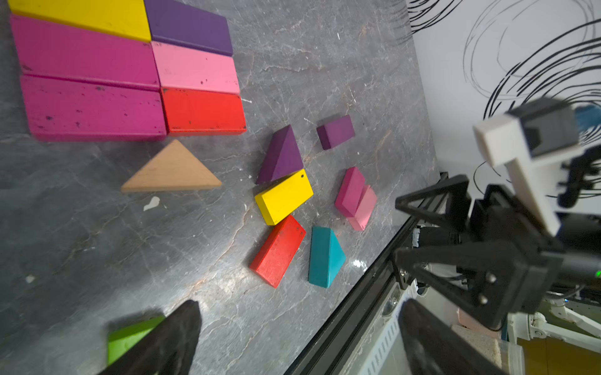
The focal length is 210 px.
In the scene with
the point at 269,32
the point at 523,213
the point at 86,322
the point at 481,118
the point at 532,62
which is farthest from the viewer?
the point at 481,118

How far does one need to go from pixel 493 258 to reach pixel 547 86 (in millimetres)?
550

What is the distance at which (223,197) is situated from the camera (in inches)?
7.14

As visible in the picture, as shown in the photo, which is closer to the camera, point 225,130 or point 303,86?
point 225,130

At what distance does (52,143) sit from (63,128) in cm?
1.6

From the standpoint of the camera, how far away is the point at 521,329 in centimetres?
91.5

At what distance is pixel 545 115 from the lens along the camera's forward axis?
0.14m

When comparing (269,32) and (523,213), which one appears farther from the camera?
(269,32)

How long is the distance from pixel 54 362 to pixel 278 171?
171 millimetres

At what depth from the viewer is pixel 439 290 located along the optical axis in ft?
0.58

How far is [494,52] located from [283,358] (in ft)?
2.30

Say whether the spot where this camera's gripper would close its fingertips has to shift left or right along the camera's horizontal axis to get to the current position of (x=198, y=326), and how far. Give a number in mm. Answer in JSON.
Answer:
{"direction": "left", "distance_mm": 45}

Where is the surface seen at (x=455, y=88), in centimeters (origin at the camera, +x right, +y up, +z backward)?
(40.8, 24.6, -54.3)

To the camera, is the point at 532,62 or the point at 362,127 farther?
the point at 532,62

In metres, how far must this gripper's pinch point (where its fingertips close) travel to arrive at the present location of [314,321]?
0.17

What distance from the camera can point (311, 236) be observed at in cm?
24.6

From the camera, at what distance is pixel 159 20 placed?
14.6 cm

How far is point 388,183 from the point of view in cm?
37.9

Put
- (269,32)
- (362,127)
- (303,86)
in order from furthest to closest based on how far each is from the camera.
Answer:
1. (362,127)
2. (303,86)
3. (269,32)

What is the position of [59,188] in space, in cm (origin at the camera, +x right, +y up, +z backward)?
(-13.6, 0.1, -12.0)

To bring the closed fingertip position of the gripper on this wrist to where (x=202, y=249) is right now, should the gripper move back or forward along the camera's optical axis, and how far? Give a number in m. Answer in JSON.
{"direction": "forward", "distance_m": 0.072}

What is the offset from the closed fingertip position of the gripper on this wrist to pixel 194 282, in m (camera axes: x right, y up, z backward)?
(-0.080, -0.016, -0.066)

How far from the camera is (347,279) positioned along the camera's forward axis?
0.925 ft

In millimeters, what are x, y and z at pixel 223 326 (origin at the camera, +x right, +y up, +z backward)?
(-61, -106, -173)

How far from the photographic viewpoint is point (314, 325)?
0.24m

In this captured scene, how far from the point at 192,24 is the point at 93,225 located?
5.88 inches

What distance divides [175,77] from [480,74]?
660 millimetres
